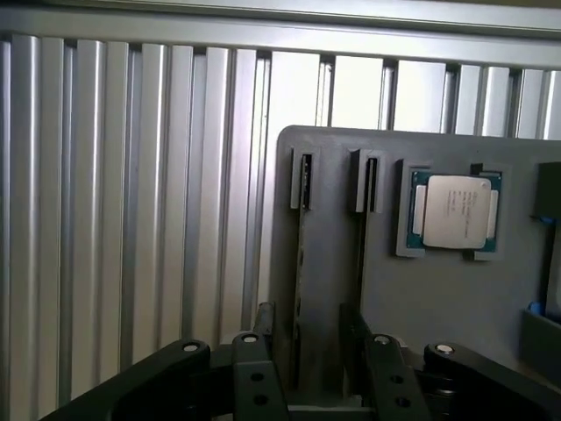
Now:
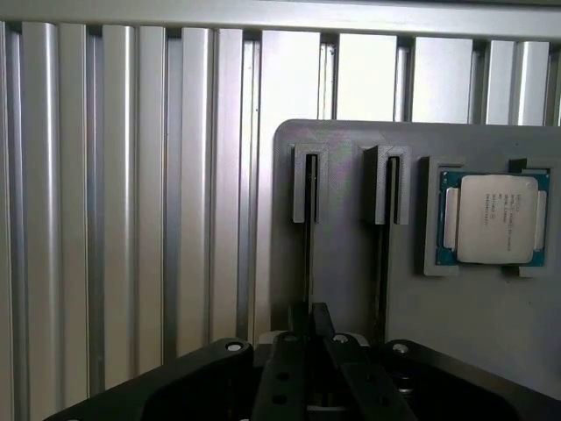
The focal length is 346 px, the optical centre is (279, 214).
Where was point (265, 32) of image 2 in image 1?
[274, 52]
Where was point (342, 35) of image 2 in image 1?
[337, 57]
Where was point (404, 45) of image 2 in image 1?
[390, 65]
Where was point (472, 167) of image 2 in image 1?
[439, 169]
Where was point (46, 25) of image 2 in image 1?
[97, 43]
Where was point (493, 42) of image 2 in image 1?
[463, 66]
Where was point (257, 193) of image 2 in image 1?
[263, 186]
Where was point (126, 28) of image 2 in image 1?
[161, 47]
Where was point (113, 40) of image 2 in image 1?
[150, 57]
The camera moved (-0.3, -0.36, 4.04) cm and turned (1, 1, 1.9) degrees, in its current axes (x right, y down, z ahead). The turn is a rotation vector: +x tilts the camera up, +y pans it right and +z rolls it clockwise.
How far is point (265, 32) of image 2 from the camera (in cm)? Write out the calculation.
Match in image 1: (274, 52)
Lens distortion: small
With the camera's turn undone = (274, 52) rotated by (-1, -1, -1.9) degrees = (263, 60)
Disparity in y = 60 − 32 = 28 px
Pixels from centre = 60 − 214 = -154 px
Depth = (focal length × move down − pixels from centre × move ahead) / disparity = (346 × (-0.36) − (-154) × 4.04) / 28 = (-124.56 − (-622.16)) / 28 = 497.6 / 28 = 17.8 cm
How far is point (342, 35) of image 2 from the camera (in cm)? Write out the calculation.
Match in image 1: (337, 57)
Lens distortion: small
With the camera's turn undone = (337, 57) rotated by (-1, -1, -1.9) degrees = (325, 63)
Disparity in y = 63 − 35 = 28 px
Pixels from centre = 63 − 214 = -151 px
Depth = (focal length × move down − pixels from centre × move ahead) / disparity = (346 × (-0.36) − (-151) × 4.04) / 28 = (-124.56 − (-610.04)) / 28 = 485.48 / 28 = 17.3 cm
